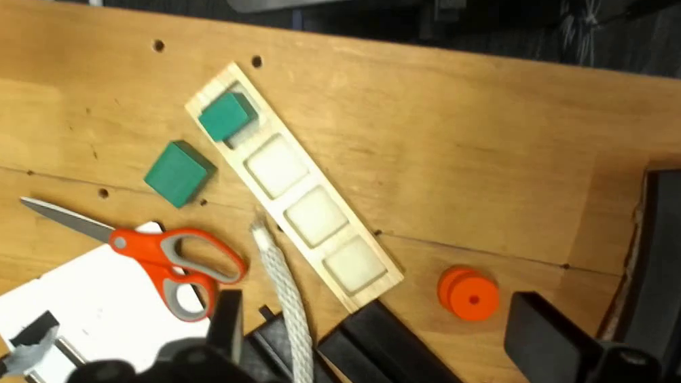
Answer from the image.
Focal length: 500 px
(1) which is tinier in reality, the wooden tray at (298, 189) or the green block at (226, 116)?
Solution: the green block
(2) Judging by the image, which way, down or up, should the green block at (226, 116) go to reach the wooden tray at (298, 189)?
Solution: down
(3) left or right: which way must the green block at (226, 116) shift to be centred horizontally in the frame?
Solution: right
